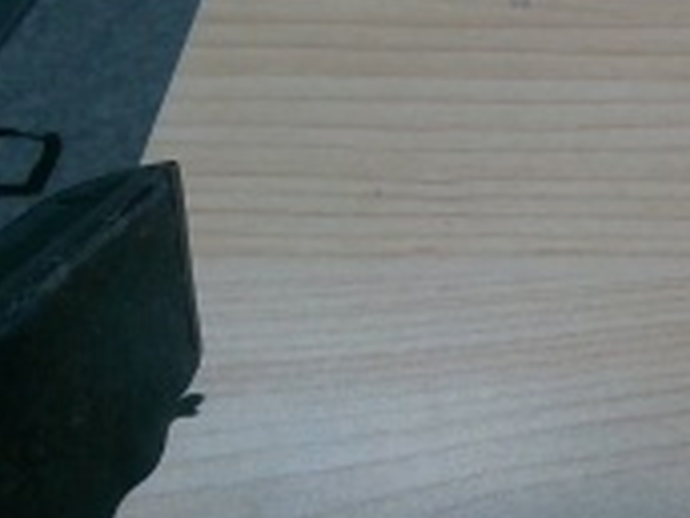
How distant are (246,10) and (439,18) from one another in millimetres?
49

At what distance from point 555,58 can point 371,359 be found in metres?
0.096

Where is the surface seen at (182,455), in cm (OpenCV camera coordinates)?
(-2.3, 2.9, 14.3)

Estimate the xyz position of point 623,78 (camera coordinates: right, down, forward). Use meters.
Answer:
(0.066, -0.043, 0.198)

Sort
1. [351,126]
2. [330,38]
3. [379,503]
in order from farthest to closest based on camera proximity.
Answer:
[330,38] > [351,126] > [379,503]

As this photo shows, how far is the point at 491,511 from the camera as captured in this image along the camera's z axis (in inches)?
5.18

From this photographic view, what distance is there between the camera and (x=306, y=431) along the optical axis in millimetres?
144

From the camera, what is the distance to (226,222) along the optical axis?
176mm

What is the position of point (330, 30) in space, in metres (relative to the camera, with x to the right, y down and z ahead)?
(-0.003, -0.057, 0.218)

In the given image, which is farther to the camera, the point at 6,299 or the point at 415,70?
the point at 415,70

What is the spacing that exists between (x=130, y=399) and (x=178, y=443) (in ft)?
0.209

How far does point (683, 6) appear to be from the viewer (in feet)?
0.710

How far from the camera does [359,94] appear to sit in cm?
19.9

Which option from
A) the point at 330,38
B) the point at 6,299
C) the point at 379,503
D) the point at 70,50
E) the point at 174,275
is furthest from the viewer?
the point at 70,50

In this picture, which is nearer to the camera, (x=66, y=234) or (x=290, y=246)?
(x=66, y=234)

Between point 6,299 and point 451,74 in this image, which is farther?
point 451,74

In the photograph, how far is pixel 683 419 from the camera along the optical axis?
5.41 inches

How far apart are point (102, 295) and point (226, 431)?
71 mm

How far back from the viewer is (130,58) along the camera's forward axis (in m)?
1.352

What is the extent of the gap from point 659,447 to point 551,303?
3.3 centimetres

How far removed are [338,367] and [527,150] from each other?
6.5cm

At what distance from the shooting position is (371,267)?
16.5 centimetres

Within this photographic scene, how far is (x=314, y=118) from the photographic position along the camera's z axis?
195 mm
